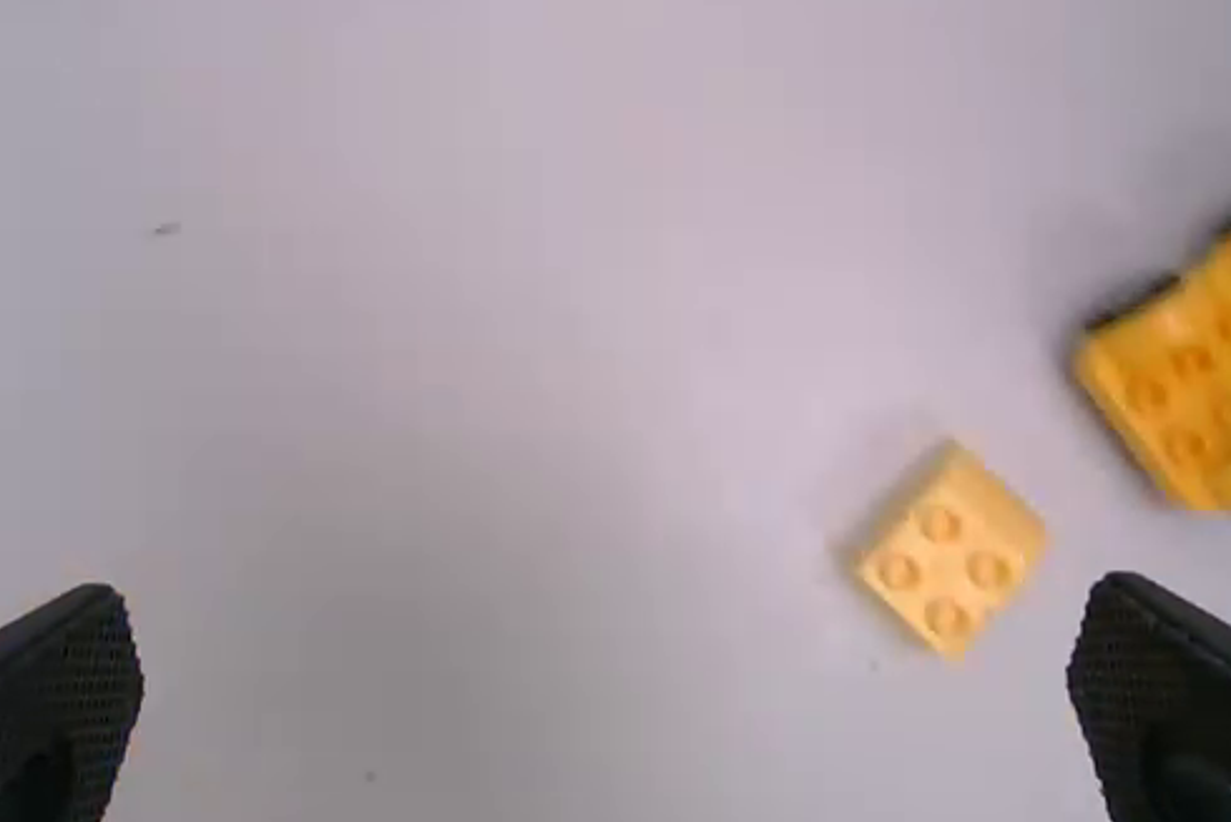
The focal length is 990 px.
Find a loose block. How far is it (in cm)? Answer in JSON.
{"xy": [945, 554], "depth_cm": 24.8}
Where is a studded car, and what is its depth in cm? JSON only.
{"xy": [1214, 380], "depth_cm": 25.5}
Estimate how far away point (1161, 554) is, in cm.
26.9
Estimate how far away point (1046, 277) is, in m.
0.28
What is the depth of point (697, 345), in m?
0.28
